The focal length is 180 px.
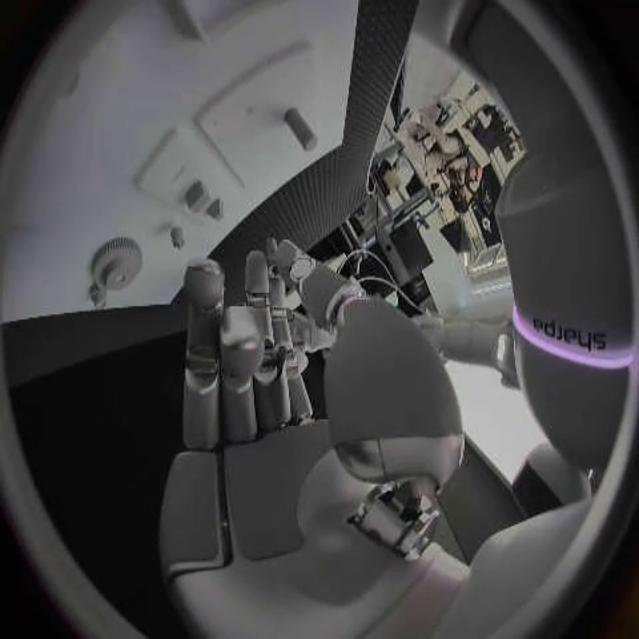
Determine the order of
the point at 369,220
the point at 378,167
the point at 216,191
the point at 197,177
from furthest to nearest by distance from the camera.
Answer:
the point at 369,220, the point at 378,167, the point at 216,191, the point at 197,177

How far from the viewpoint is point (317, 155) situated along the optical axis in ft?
0.761

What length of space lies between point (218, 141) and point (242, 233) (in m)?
0.177

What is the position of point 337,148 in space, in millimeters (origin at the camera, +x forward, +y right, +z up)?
(246, 37, 229)

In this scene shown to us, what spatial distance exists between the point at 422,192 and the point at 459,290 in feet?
7.762

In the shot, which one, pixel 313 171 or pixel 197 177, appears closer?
pixel 197 177

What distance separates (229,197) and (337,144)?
181mm

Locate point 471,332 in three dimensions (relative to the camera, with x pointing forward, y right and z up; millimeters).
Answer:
(324, 370, -26)

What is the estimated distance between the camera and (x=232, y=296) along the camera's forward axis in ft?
1.644

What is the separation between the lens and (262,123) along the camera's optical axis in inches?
5.13

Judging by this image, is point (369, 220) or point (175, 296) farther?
point (369, 220)

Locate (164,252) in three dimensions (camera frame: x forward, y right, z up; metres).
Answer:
(0.175, -0.196, 0.069)

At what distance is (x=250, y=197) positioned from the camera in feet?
0.733

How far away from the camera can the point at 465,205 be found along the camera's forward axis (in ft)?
4.306

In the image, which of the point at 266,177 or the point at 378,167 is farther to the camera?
the point at 378,167

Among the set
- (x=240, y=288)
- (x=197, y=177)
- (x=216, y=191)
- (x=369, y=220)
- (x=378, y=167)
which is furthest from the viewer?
(x=369, y=220)

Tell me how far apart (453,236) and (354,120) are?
2768 millimetres

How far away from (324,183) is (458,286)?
322.8 centimetres

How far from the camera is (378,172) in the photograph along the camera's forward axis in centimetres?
100.0

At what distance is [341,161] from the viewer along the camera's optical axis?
28.6cm

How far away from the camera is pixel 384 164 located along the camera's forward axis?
3.260 feet

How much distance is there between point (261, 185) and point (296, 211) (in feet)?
0.470

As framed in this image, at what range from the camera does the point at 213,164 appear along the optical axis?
5.30 inches
